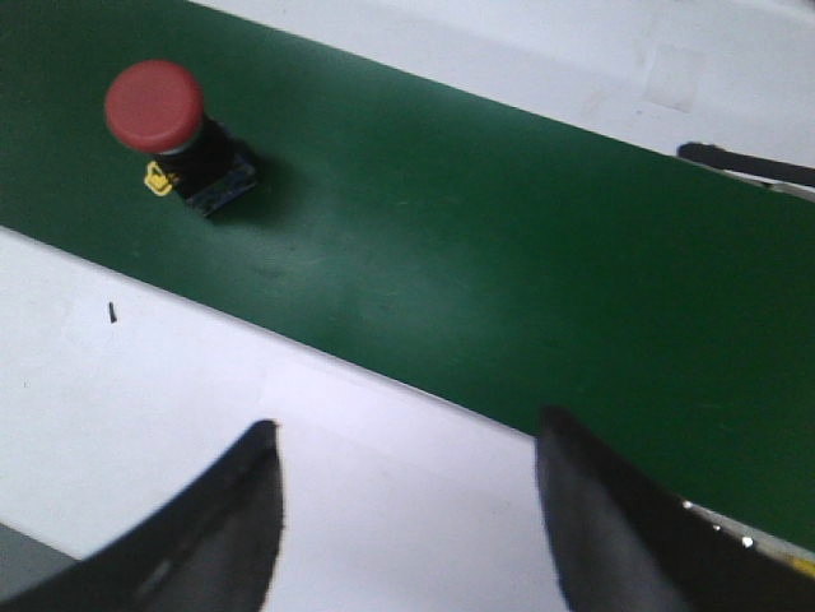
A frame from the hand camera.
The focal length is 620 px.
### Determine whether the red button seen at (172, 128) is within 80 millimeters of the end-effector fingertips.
No

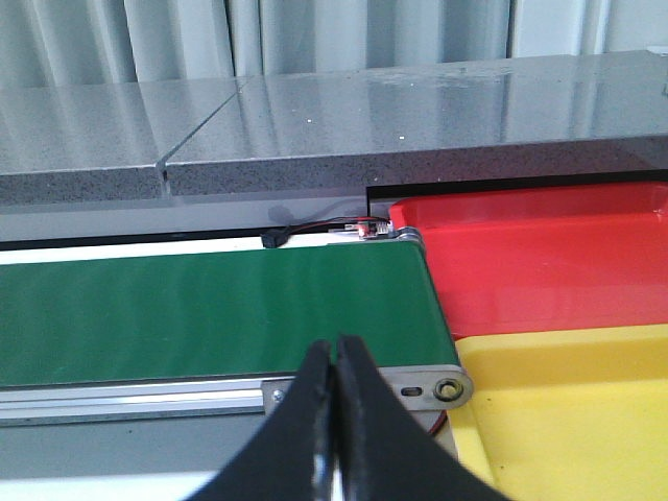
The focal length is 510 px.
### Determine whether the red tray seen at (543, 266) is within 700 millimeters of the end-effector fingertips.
Yes

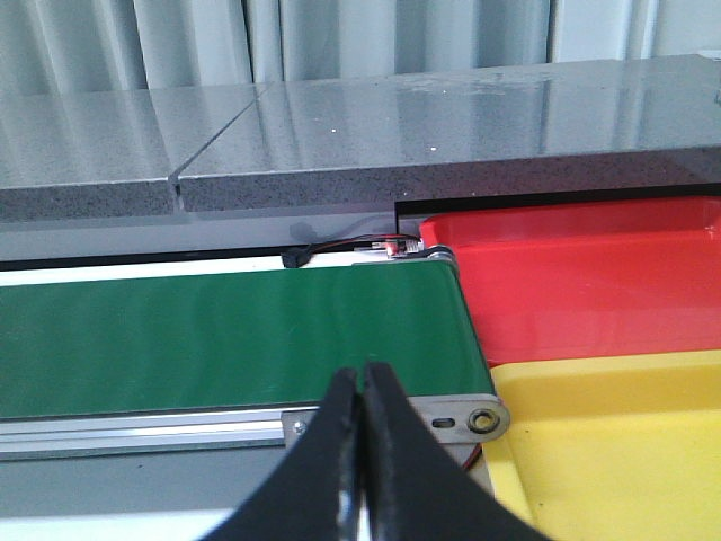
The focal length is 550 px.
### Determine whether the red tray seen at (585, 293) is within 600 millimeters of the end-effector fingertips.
Yes

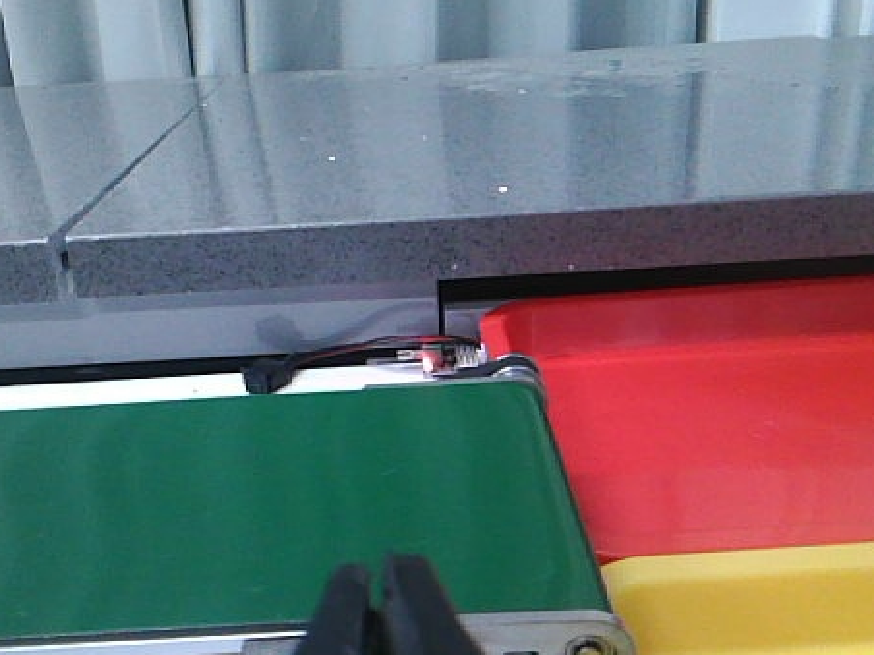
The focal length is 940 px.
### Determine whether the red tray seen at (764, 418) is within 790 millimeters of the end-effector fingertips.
Yes

